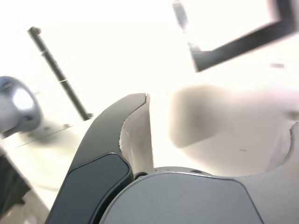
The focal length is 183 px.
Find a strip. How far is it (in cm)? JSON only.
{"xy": [58, 72], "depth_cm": 26.5}
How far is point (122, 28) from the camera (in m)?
0.207
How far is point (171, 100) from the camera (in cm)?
22.3
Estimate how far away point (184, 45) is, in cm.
19.1
